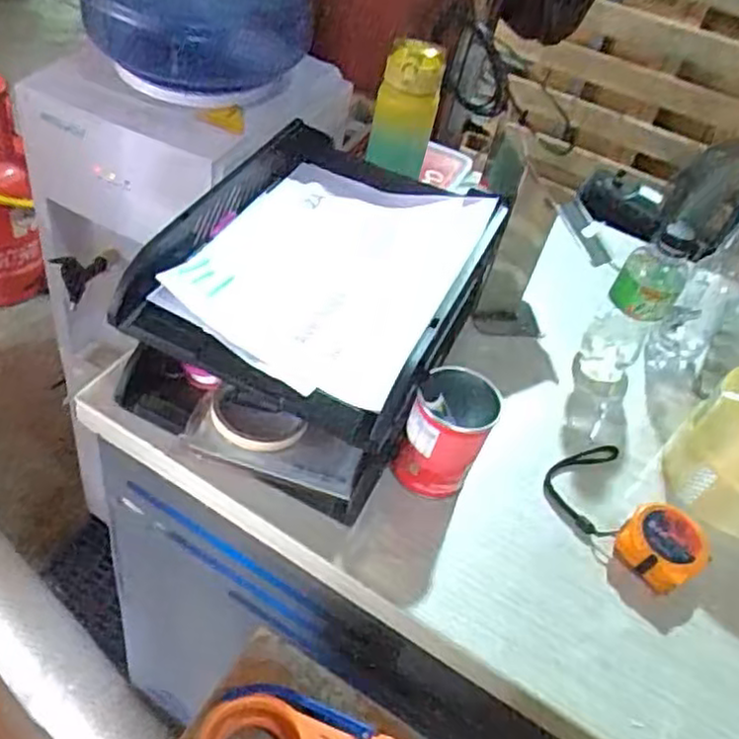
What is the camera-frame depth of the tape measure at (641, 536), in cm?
62.7
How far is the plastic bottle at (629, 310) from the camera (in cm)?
71.7
